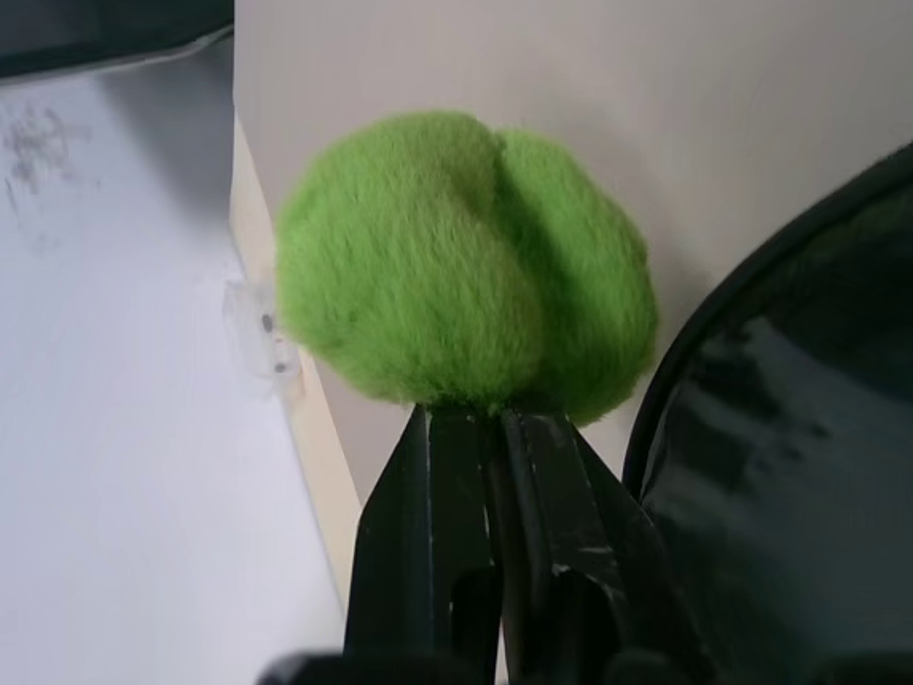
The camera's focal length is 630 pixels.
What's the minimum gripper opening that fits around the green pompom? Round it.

Approximately 2 inches

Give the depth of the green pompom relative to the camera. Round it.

Approximately 3 inches

